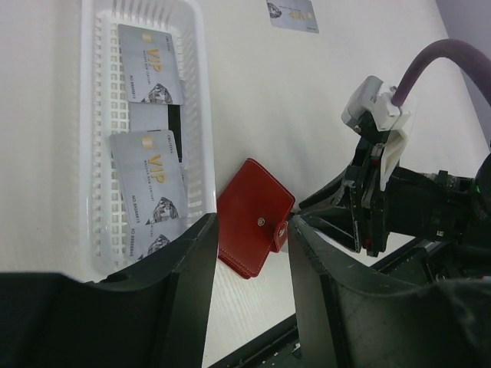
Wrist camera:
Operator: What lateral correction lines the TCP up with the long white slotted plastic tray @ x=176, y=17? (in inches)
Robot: Roughly 3.1 in to the left.
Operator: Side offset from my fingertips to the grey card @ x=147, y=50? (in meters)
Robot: 0.105 m to the left to line up with the grey card @ x=147, y=50.
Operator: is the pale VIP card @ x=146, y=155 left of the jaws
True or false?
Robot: true
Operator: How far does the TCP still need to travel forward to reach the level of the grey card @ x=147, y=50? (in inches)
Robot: About 8.4 in, forward only.
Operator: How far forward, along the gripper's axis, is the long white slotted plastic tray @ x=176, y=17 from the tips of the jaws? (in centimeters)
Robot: 25.4 cm.
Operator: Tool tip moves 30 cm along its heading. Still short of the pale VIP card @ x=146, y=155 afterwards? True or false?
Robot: false
